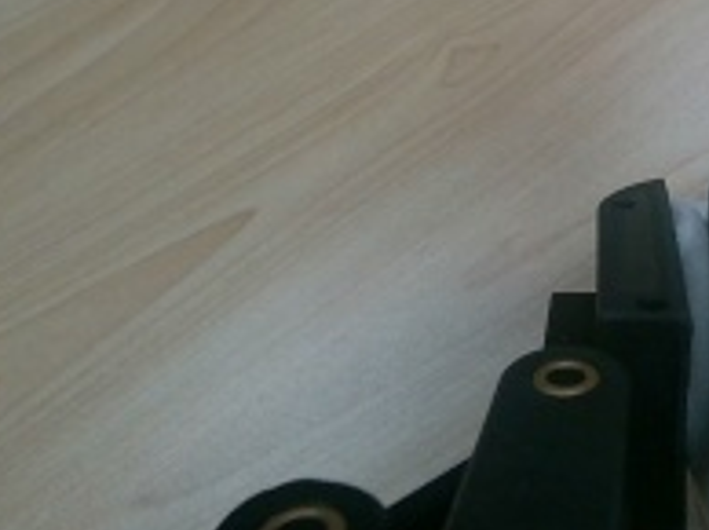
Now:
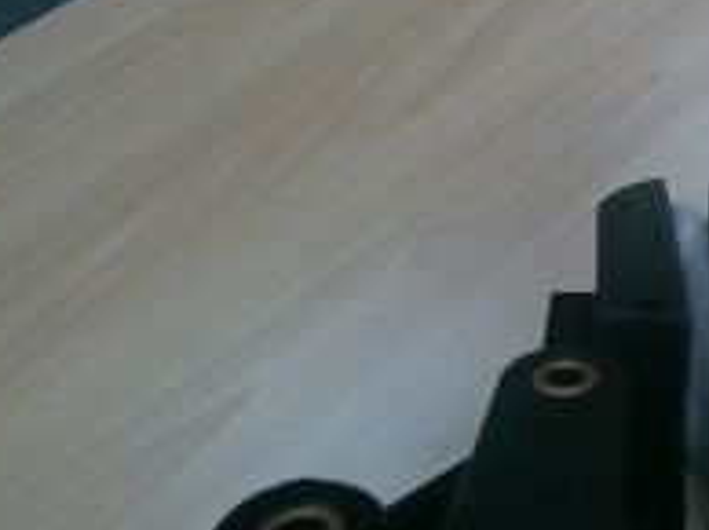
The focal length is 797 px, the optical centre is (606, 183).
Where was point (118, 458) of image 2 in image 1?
[95, 278]
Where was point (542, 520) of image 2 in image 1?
on the gripper
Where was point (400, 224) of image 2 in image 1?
[428, 42]
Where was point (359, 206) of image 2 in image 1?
[382, 22]
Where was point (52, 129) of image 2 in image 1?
out of view
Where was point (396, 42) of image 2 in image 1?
out of view
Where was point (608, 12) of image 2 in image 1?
out of view
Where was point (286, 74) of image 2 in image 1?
out of view
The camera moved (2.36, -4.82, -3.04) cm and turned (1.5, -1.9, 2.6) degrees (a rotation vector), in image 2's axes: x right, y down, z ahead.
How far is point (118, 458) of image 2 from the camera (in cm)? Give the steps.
Same point in image 1: (95, 278)
Lens distortion: small
With the camera's turn undone = (95, 278) rotated by (-1.5, 1.9, -2.6) degrees = (135, 319)
Shift in y = 319 - 458 = -139 px
Pixels from centre = 319 - 183 = 136 px
Depth = (focal length * move down - pixels from centre * move ahead) / shift = (797 * (-4.82) - 136 * (-3.04)) / (-139) = (-3841.54 - (-413.44)) / (-139) = -3428.1 / (-139) = 24.7 cm
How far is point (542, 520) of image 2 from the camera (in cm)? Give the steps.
Same point in image 1: it moves with the camera, so can't triangulate
Depth by eye: about 5.3 cm
